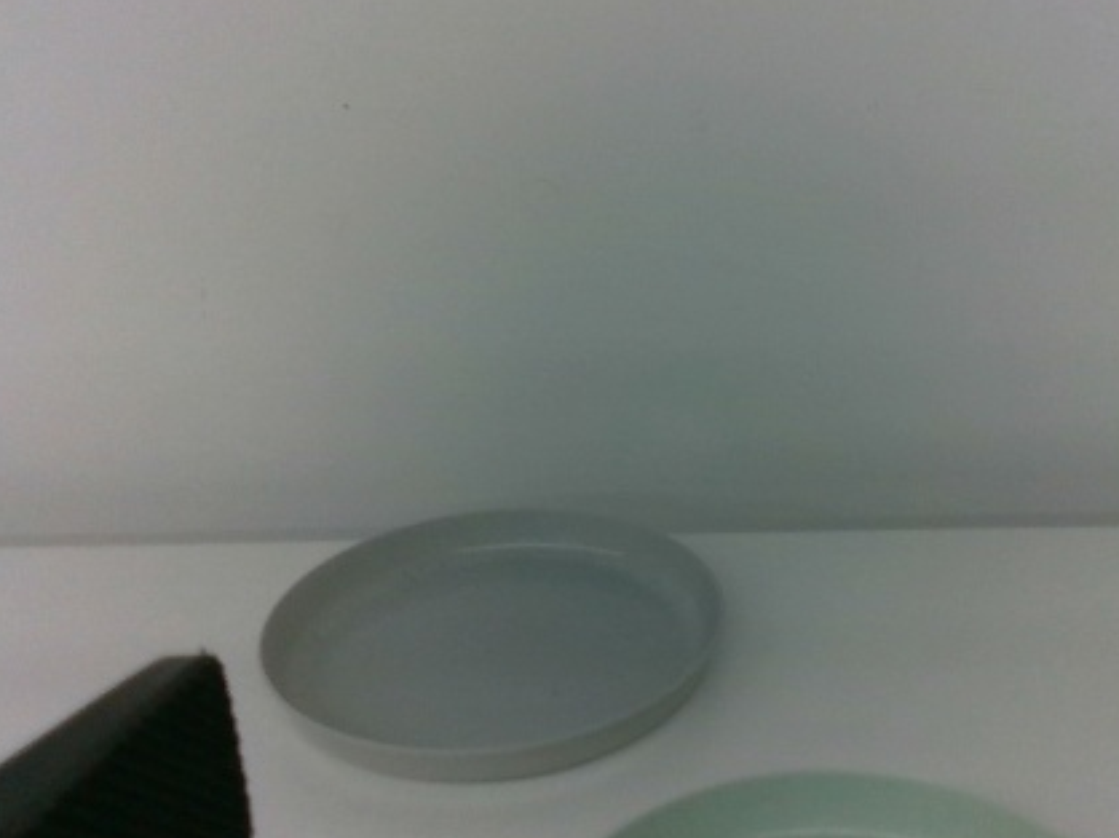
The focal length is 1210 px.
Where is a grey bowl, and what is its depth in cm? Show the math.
Position in the image: (491, 643)
Endpoints: (261, 646), (713, 646)
Span in pixels = 713 − 261 = 452 px
True span ≈ 17.7 cm
Distance = focal length × true span / span in pixels = 1210 × 17.7 / 452 = 47.4 cm
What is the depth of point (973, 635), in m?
0.522
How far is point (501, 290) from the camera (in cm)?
62.3
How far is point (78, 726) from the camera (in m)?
0.098
